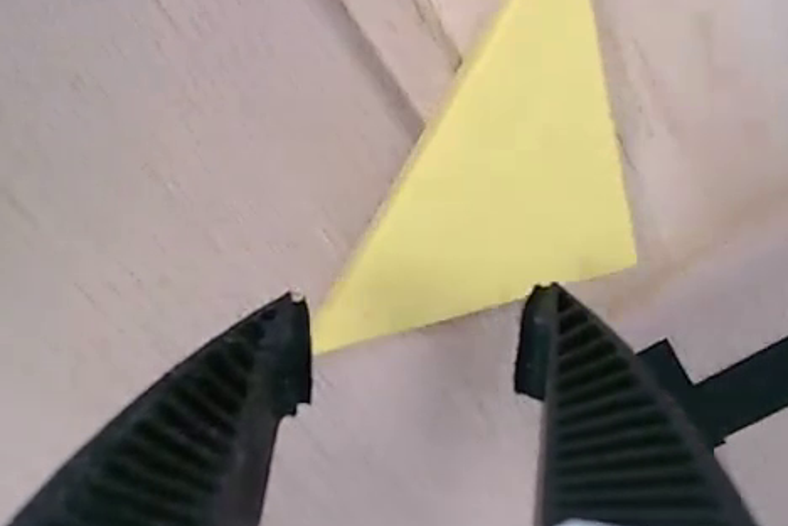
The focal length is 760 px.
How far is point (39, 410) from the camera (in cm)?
18.1
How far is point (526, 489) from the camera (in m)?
0.19
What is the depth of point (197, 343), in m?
0.17
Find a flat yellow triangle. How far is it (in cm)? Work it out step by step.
Pixel: (499, 196)
Opposite edges: (429, 122), (636, 243)
Span in pixels = √((636 − 429)² + (243 − 122)²) = 240 px
True span ≈ 5.2 cm
Distance = focal length × true span ÷ span in pixels = 760 × 5.2 ÷ 240 = 16.5 cm
